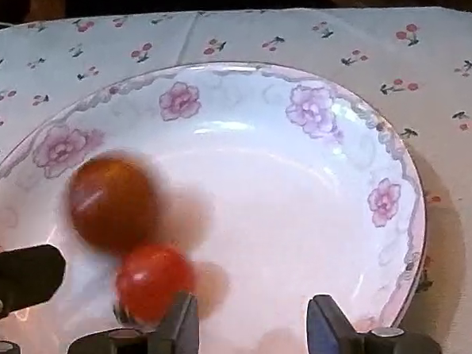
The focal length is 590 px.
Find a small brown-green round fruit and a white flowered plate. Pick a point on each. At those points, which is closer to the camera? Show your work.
Small brown-green round fruit: pixel (114, 209), depth ≈ 21.9 cm
White flowered plate: pixel (290, 192), depth ≈ 24.2 cm
Compare the depths: 21.9 < 24.2
Answer: small brown-green round fruit
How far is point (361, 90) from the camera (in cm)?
29.6
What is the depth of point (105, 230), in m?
0.220
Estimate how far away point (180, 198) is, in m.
0.251
